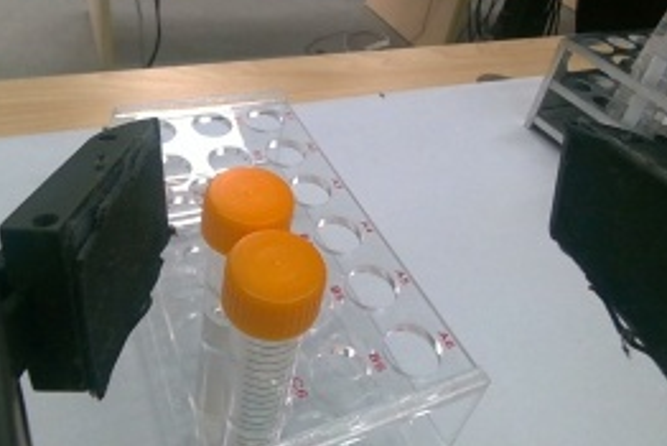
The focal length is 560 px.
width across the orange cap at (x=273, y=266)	19 millimetres.
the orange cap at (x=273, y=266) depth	110 millimetres.
